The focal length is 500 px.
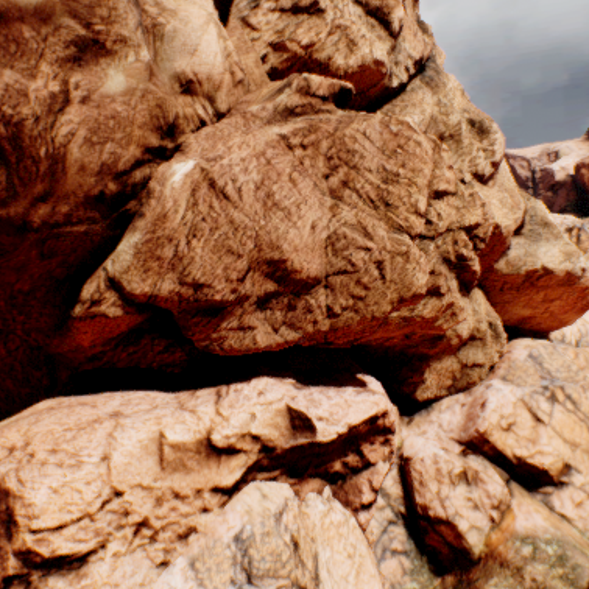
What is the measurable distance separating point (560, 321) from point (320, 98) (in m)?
16.9

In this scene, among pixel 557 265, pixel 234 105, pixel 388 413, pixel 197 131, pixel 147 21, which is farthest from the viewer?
pixel 557 265

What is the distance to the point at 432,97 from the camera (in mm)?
22055

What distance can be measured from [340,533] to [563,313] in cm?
1485

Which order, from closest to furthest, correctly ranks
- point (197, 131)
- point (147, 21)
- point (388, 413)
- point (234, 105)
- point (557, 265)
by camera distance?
point (147, 21) < point (197, 131) < point (234, 105) < point (388, 413) < point (557, 265)

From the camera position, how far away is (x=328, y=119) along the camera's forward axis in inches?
712

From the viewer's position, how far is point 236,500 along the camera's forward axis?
16773mm

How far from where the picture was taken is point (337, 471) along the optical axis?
20.1 metres

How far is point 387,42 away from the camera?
20214 mm

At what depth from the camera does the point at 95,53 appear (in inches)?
516

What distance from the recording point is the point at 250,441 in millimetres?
16502

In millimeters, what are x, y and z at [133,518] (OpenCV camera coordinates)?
(-4305, 5851, 14778)

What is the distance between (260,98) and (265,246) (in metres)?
6.33

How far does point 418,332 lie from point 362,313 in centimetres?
537

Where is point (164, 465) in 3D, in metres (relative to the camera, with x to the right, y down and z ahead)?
(-3.65, 4.67, 15.26)

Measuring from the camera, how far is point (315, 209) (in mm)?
15910

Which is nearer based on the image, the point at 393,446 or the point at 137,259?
the point at 137,259

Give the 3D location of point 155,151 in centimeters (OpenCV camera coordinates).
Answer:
(-441, -459, 1550)

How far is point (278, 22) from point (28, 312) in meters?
14.7

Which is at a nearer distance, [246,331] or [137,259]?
[137,259]

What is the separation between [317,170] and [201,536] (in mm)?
11628

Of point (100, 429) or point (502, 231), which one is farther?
point (502, 231)

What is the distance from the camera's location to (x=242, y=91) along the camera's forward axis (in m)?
19.1
